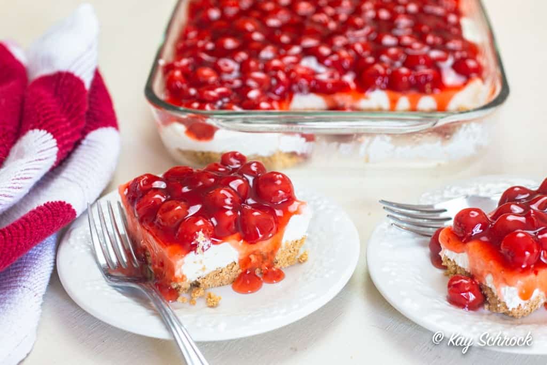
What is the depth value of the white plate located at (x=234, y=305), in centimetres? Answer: 59.9 centimetres.
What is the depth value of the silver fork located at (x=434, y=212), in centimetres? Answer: 65.2 centimetres.
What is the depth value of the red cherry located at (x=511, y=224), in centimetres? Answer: 58.3 centimetres.
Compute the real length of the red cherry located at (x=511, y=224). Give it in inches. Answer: 0.9 inches.
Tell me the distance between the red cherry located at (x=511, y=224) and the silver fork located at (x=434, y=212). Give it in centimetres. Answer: 7.6 centimetres.
